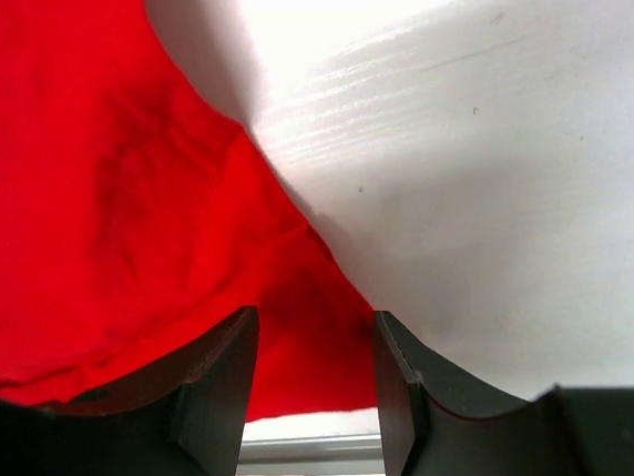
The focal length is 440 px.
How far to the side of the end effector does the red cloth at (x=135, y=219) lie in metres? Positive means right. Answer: -0.065
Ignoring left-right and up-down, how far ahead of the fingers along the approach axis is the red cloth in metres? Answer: 0.032
